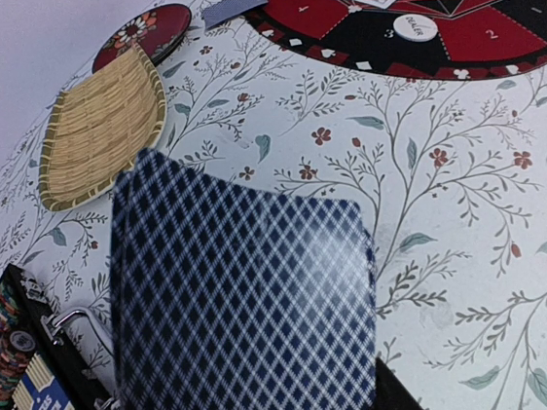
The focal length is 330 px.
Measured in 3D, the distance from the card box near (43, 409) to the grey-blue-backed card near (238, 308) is 0.268 metres.
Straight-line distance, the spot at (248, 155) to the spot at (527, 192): 0.226 metres.
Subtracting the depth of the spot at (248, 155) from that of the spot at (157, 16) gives 0.144 metres.
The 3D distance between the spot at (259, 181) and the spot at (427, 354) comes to 0.175 metres.
